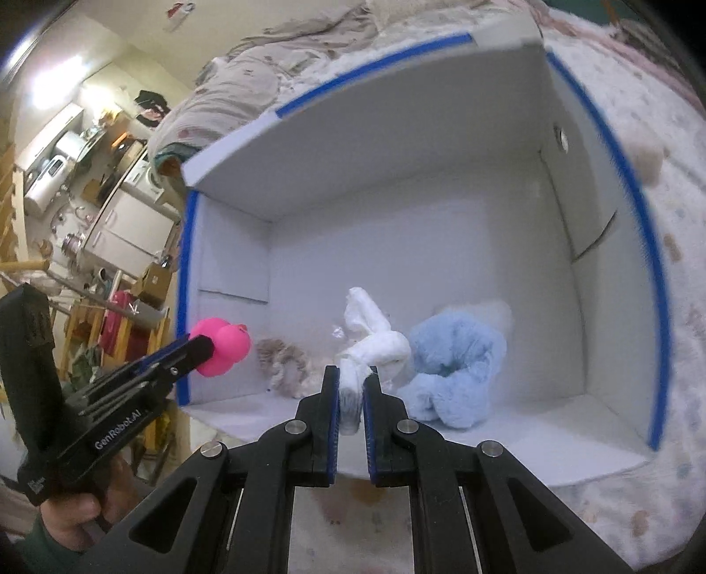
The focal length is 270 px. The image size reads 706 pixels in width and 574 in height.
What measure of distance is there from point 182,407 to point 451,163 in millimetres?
331

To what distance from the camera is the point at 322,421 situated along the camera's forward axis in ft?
0.28

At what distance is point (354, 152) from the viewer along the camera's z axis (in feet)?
0.68

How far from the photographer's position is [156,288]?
174.1 centimetres

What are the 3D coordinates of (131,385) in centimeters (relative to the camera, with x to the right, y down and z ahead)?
(-12.1, 4.4, 10.9)

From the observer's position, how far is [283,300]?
0.30m

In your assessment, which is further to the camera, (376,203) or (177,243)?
(177,243)

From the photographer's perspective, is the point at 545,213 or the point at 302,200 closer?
the point at 545,213

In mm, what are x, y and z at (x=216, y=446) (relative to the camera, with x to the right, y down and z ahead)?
(-41, 42, 67)

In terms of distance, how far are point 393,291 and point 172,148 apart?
1.746 ft

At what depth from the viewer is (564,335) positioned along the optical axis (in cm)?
16.0

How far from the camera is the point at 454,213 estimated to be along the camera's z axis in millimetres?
215

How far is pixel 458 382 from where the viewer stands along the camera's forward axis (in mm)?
147

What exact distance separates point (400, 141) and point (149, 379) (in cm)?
24.6

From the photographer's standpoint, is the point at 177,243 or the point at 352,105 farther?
the point at 177,243

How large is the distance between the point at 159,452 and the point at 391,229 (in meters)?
1.67

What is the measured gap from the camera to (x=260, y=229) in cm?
31.6

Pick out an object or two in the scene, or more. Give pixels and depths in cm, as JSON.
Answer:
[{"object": "curly toy", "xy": [283, 362], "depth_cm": 27.6}, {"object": "blue plush", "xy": [455, 367], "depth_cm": 16.1}, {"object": "white cloth", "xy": [371, 336], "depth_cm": 13.5}]
